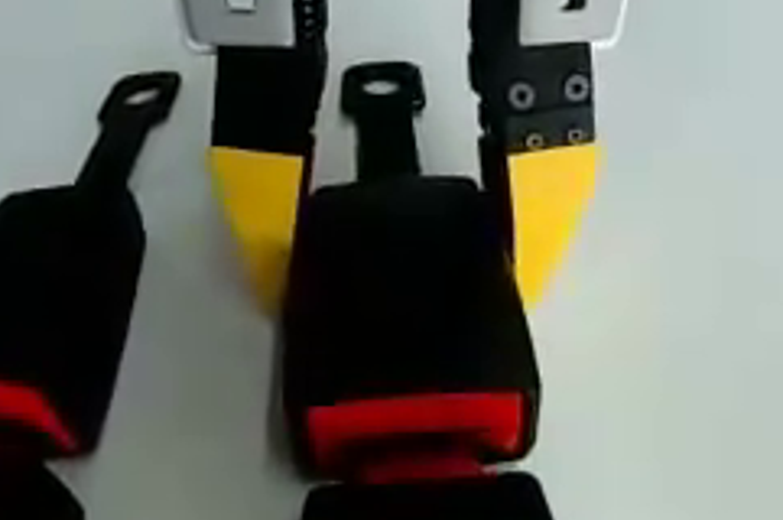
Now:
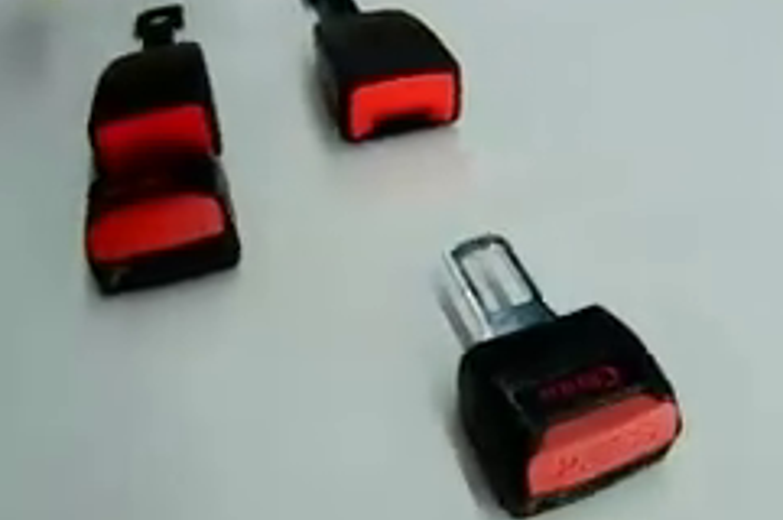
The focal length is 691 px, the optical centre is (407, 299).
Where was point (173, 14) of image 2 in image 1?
[163, 88]
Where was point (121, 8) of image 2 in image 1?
[117, 54]
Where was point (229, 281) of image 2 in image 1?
out of view
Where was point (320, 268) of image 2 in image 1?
out of view
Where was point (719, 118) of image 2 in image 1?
out of view
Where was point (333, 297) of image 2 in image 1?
out of view
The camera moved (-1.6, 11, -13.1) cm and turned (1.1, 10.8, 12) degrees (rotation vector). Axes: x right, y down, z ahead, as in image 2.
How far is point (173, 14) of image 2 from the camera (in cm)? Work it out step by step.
Match in image 1: (163, 88)
Lens distortion: too large to triangulate
Depth by eye: about 34.5 cm
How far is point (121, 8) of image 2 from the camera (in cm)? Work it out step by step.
Match in image 1: (117, 54)
Lens distortion: too large to triangulate
Depth by eye: about 36.6 cm
